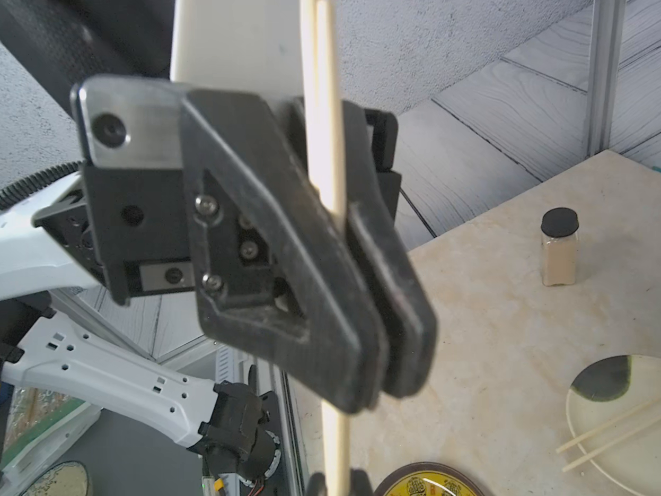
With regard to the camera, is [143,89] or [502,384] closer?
[143,89]

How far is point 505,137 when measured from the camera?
0.656 m

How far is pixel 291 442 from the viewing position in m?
0.505

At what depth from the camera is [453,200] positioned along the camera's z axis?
2.292 ft

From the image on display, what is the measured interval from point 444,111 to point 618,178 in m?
0.320

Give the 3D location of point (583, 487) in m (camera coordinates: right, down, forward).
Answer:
(0.262, 0.231, 0.344)

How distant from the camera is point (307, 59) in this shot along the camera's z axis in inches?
2.81

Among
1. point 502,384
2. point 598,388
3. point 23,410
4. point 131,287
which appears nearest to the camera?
point 131,287

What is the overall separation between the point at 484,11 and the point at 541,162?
0.292 metres

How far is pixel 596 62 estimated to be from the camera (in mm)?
606

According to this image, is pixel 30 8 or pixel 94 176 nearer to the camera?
pixel 94 176

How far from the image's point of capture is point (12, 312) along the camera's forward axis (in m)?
0.317

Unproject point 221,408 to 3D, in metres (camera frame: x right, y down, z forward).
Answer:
(-0.127, 0.177, 0.411)

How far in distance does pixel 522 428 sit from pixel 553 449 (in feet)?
0.115

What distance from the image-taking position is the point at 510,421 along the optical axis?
41.3 centimetres

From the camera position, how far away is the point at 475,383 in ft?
1.510

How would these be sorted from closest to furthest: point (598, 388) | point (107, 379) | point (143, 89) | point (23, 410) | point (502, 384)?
point (143, 89) → point (107, 379) → point (598, 388) → point (502, 384) → point (23, 410)

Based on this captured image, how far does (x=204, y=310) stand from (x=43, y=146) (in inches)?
22.45

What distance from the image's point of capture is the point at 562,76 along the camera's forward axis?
62.0 cm

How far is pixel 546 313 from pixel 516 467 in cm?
20.5

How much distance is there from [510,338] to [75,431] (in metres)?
0.759

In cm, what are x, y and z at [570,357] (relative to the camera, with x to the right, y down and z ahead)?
(30.7, 13.2, 43.7)

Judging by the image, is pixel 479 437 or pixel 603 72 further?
pixel 603 72
